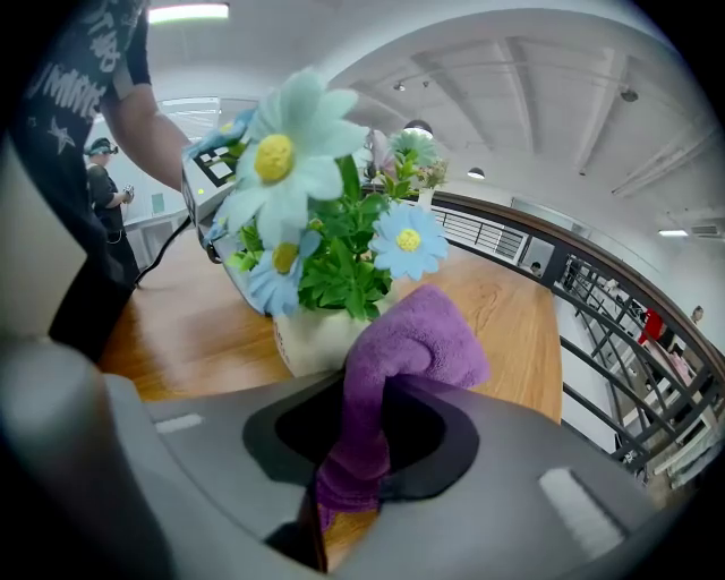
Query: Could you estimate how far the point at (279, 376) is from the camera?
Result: around 135 mm
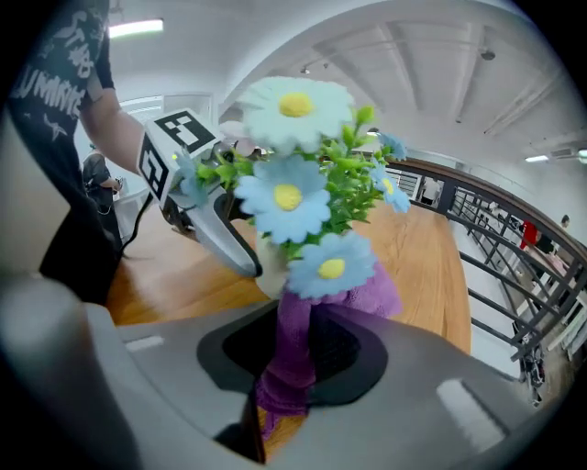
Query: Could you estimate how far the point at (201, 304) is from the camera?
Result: around 137 mm
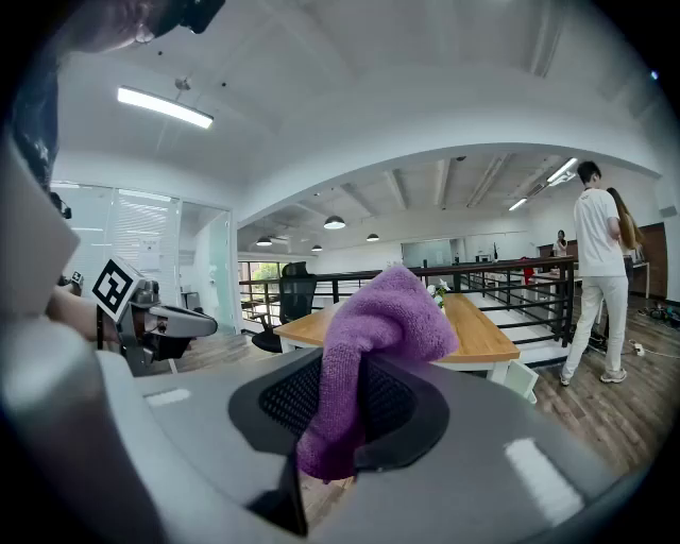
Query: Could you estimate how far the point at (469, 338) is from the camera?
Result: around 463 mm
